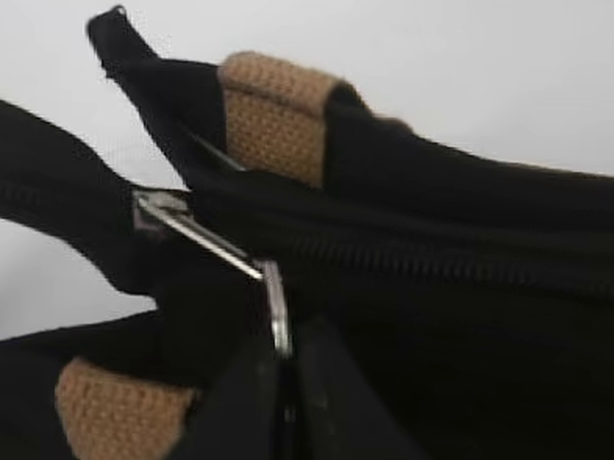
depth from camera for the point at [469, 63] Somewhere near 371mm.
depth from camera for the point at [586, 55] Somewhere near 356mm.
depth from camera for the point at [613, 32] Somewhere near 358mm.
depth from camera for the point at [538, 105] Somewhere near 349mm.
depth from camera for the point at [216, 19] Somewhere near 433mm.
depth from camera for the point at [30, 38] Somewhere near 466mm.
